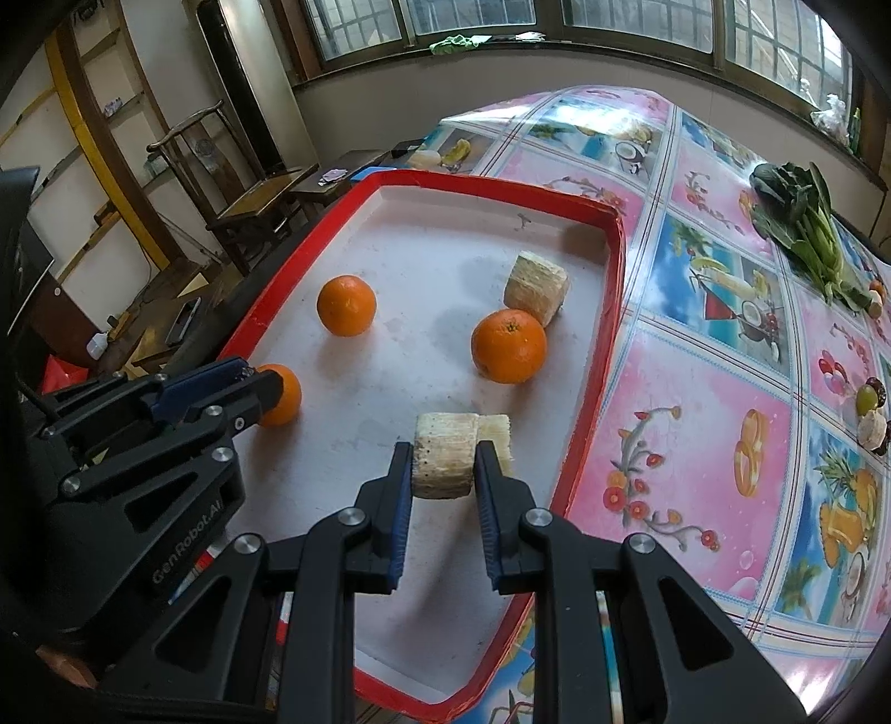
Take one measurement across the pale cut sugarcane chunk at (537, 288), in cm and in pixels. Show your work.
Real span: about 2.9 cm
Edge pixels: (510, 274), (562, 302)
Apparent span = sqrt((562 - 510)^2 + (302 - 274)^2) = 59 px
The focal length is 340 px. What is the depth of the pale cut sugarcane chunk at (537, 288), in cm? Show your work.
Depth = focal length * real span / apparent span = 340 * 2.9 / 59 = 16.7 cm
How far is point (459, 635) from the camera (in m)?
0.11
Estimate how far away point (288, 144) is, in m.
1.28
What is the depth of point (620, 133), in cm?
24.7
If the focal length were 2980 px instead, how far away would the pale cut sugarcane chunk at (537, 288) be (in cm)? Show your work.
Depth = focal length * real span / apparent span = 2980 * 2.9 / 59 = 146.5 cm
